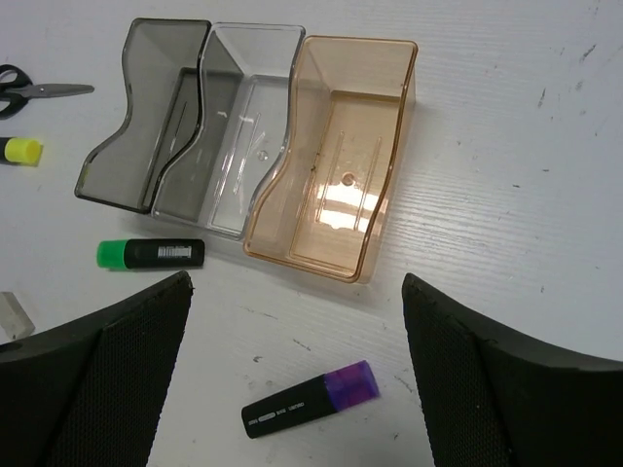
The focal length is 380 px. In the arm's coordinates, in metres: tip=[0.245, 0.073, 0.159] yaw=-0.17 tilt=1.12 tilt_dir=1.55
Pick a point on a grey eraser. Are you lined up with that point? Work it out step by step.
Grey eraser: pixel (16, 323)
Going straight down, the gripper lands at: (361, 301)
Gap right in the picture ≈ -0.340 m
Gap up in the picture ≈ -0.021 m
Picture right, in the arm's axes = (cos(yaw), sin(yaw)) = (cos(-0.17), sin(-0.17)) = (0.986, -0.169)
Picture up, in the arm's axes = (-sin(yaw), cos(yaw)) = (0.169, 0.986)
Move = gap right × picture right + gap up × picture up = -0.340 × (0.986, -0.169) + (-0.021) × (0.169, 0.986) = (-0.339, 0.037) m
Target = tip + move = (0.245, 0.073) + (-0.339, 0.037) = (-0.094, 0.110) m
Distance to move = √((-0.339)² + 0.037²) = 0.341 m
Lined up (within 0.02 m)? 0.341 ≥ 0.02, so no
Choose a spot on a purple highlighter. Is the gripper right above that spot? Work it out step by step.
Purple highlighter: pixel (329, 393)
Going straight down, the gripper lands at: (361, 301)
Gap right in the picture ≈ -0.021 m
Gap up in the picture ≈ -0.065 m
Picture right, in the arm's axes = (cos(yaw), sin(yaw)) = (cos(-0.17), sin(-0.17)) = (0.986, -0.169)
Picture up, in the arm's axes = (-sin(yaw), cos(yaw)) = (0.169, 0.986)
Move = gap right × picture right + gap up × picture up = -0.021 × (0.986, -0.169) + (-0.065) × (0.169, 0.986) = (-0.032, -0.061) m
Target = tip + move = (0.245, 0.073) + (-0.032, -0.061) = (0.213, 0.012) m
Distance to move = √((-0.032)² + (-0.061)²) = 0.069 m
Lined up (within 0.02 m)? 0.069 ≥ 0.02, so no
